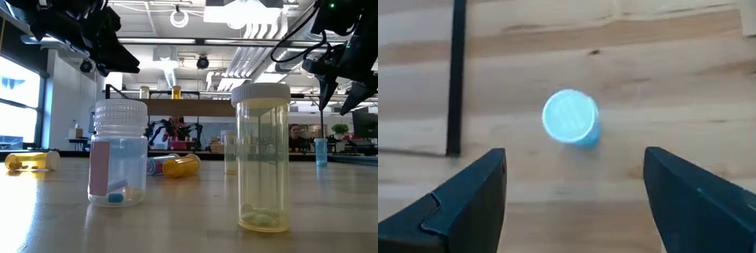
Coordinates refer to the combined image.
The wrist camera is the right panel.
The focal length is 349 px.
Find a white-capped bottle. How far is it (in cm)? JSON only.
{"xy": [571, 117], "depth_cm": 17.3}
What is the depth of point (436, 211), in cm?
6.5
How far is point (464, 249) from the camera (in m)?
0.065
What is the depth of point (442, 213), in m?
0.064
